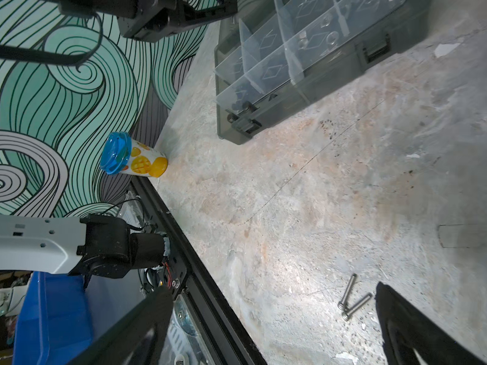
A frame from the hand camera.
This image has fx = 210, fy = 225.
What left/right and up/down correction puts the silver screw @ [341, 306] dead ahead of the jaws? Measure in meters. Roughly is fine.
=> That's 0.08 m right and 0.12 m down.
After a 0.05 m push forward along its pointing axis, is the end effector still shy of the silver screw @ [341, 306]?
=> Yes
